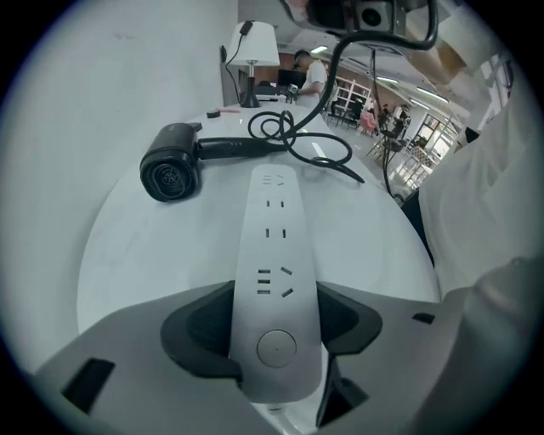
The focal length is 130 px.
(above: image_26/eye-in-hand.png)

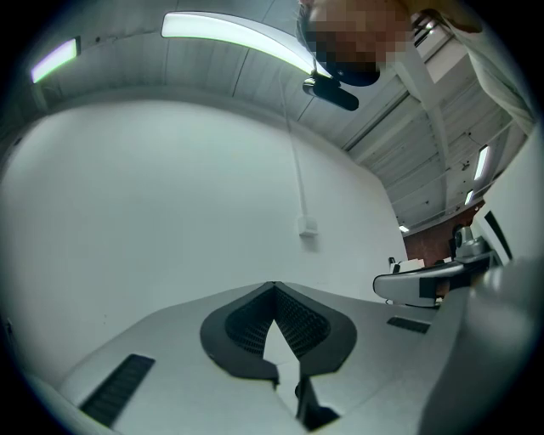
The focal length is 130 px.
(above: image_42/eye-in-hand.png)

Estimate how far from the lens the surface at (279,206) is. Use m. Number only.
0.608

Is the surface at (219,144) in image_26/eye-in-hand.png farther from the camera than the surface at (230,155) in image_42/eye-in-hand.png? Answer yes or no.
No

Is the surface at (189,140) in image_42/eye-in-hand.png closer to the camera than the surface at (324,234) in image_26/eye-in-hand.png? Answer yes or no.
No

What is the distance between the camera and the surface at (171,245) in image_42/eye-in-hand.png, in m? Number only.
0.359

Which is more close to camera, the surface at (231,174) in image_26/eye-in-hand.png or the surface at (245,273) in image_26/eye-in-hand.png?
surface at (245,273) in image_26/eye-in-hand.png

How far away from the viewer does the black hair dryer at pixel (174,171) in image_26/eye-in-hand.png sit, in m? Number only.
0.111

